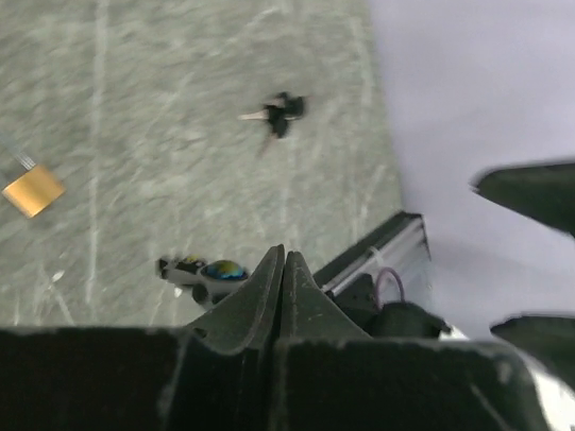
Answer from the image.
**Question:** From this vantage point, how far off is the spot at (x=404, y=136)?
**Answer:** 0.689 metres

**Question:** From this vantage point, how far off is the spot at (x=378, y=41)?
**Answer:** 0.644 metres

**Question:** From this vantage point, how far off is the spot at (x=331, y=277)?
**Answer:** 0.568 metres

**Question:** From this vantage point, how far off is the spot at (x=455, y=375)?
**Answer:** 0.032 metres

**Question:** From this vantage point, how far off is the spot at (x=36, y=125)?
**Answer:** 0.311 metres

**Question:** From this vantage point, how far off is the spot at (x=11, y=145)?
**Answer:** 0.301 metres

